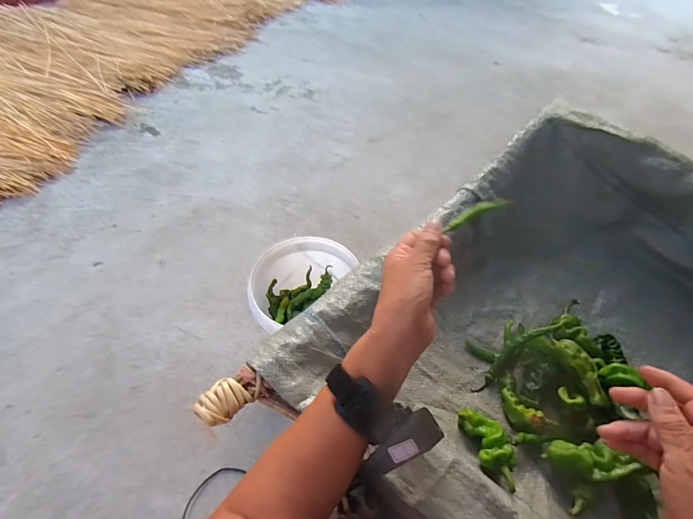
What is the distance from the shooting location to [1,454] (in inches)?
28.09

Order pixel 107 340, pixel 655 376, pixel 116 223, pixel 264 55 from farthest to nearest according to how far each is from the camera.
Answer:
pixel 264 55
pixel 116 223
pixel 107 340
pixel 655 376

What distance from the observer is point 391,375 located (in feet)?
0.975

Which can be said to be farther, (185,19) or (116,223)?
(185,19)

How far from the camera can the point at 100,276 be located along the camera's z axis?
3.277 feet

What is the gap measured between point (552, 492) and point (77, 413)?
36.67 inches

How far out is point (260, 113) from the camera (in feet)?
5.196

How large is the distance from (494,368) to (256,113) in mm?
1514

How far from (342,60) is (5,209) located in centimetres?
164.0

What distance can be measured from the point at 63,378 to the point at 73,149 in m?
0.953

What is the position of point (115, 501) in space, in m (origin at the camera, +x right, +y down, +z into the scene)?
(-0.470, 0.491, 0.698)

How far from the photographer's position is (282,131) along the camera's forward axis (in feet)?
4.945

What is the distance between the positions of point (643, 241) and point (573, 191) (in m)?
0.126

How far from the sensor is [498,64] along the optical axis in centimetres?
207.1

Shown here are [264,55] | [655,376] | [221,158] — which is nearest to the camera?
[655,376]

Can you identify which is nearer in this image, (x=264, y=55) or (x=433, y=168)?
(x=433, y=168)

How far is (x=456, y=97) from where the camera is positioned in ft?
5.799

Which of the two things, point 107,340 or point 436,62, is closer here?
point 107,340

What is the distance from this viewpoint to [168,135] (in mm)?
1461

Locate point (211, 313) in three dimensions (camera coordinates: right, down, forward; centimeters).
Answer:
(-37.7, 15.2, 96.9)

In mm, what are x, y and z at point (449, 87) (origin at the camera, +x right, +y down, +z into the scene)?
(543, -910, 1860)

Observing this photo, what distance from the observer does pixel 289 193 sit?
128.2 cm

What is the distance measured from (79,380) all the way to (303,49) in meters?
1.915
